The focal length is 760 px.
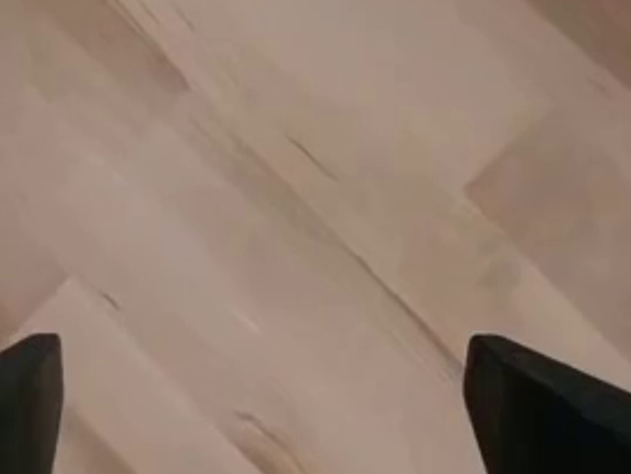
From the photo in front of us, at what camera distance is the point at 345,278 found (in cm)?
31.0

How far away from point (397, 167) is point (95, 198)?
0.405ft

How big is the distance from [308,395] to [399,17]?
0.155 m

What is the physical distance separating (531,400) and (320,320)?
22.1cm

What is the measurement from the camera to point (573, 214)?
0.307 m

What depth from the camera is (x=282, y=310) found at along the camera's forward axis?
311 mm

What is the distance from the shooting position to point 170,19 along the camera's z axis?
29.7 cm

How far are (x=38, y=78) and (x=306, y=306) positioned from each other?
145 millimetres

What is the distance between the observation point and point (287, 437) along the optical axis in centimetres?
31.8

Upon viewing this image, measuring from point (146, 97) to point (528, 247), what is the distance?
16.2 centimetres

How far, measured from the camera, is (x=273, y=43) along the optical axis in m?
0.299

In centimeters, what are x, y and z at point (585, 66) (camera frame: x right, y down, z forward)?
(9.9, -6.4, 30.1)

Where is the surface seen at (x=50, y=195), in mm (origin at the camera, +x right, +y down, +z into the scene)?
(-111, -17, 306)

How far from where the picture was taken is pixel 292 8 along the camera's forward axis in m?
0.297

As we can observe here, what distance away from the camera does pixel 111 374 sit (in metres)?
0.315

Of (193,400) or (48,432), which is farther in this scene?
(193,400)

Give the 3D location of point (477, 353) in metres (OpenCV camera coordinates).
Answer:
(0.021, 0.016, 0.108)

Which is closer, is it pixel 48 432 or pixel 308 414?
pixel 48 432

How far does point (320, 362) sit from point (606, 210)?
0.409 feet

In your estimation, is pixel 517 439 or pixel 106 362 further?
pixel 106 362

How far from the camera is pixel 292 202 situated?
306 mm
